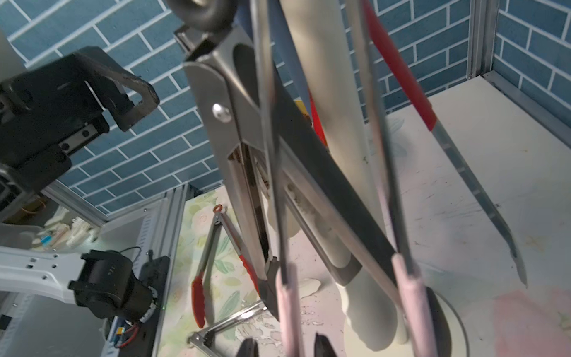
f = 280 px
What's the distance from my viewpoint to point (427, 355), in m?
Around 0.080 metres
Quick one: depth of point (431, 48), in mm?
Around 582 millimetres
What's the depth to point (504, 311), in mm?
Around 331 millimetres
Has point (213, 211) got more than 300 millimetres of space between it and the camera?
Yes
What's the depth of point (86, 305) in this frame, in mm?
Around 436 millimetres
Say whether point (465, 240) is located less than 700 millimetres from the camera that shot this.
Yes
